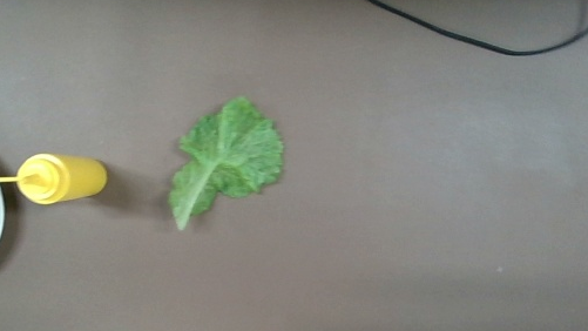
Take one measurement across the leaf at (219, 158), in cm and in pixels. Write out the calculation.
Real span ≈ 14.1 cm
Endpoints: (173, 181), (276, 130)
Span in pixels = √((276 - 173)² + (181 - 130)²) = 115 px
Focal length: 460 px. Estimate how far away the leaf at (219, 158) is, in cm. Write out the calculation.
Distance from the camera = focal length · real span / span in pixels = 460 · 14.1 / 115 = 56.4 cm
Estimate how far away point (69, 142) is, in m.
0.56
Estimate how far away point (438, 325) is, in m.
0.59
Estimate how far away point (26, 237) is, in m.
0.57
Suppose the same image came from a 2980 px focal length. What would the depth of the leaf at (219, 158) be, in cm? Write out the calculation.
Distance from the camera = focal length · real span / span in pixels = 2980 · 14.1 / 115 = 365.4 cm
